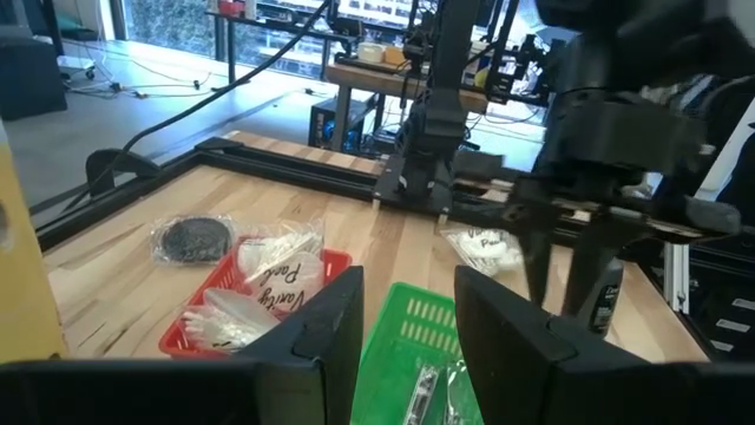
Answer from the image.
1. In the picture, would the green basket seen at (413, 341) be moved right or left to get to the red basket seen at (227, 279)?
left
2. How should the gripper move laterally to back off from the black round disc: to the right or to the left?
right
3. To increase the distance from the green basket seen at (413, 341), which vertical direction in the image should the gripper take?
up
